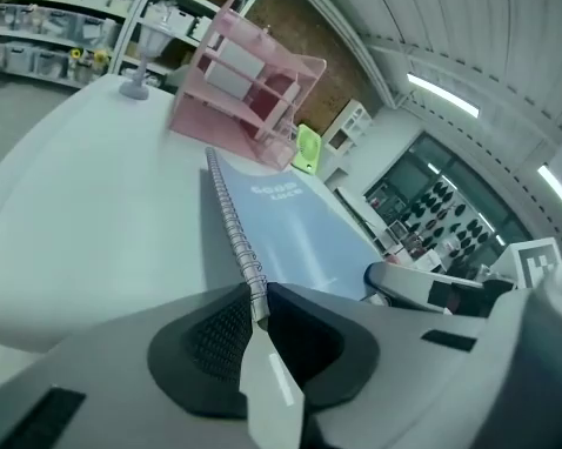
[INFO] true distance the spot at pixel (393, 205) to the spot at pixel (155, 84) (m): 4.75
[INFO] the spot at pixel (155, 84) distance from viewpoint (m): 1.20
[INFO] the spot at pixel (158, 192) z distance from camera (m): 0.17
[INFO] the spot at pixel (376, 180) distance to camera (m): 3.91
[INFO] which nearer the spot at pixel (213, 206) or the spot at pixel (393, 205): spot at pixel (213, 206)
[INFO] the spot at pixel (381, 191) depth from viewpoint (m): 3.94
